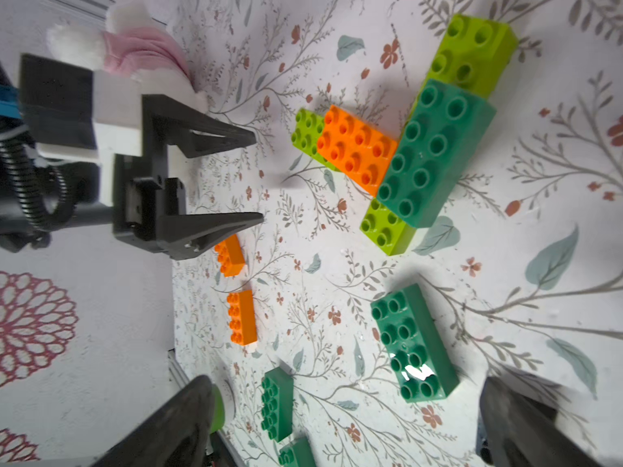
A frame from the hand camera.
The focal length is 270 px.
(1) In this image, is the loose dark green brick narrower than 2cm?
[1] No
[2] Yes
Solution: [1] No
